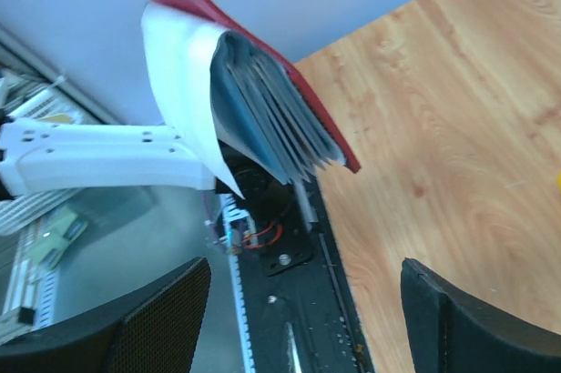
Robot, is the pale blue-grey sleeves @ 270,95 under 40 mm from your finger tips? True or false? False
